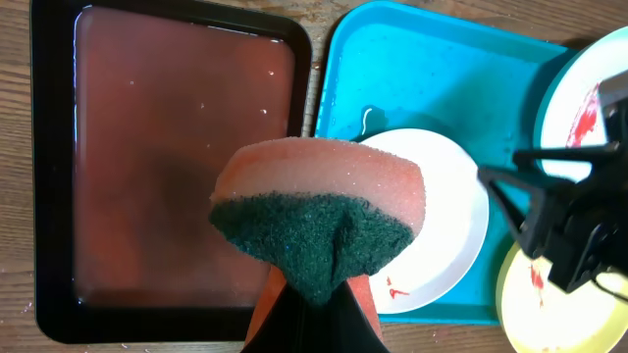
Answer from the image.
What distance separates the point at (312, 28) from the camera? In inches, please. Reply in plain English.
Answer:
Judging by eye, the point at (312, 28) is 11.0 in from the camera.
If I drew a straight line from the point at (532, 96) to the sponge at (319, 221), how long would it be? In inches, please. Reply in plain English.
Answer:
Between the point at (532, 96) and the sponge at (319, 221), the distance is 14.0 in.
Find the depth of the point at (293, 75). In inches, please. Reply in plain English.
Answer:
Along the camera's viewing axis, the point at (293, 75) is 11.0 in out.
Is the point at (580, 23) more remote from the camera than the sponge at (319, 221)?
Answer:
Yes
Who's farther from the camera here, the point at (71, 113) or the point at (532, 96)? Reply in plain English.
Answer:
Looking at the point at (71, 113) and the point at (532, 96), the one further back is the point at (532, 96).
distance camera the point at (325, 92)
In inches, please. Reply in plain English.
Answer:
Judging by eye, the point at (325, 92) is 11.0 in from the camera.
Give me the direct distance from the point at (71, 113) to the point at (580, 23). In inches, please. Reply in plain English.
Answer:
Measured point to point, the point at (71, 113) and the point at (580, 23) are 19.3 in apart.
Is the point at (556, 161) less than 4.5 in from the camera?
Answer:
No
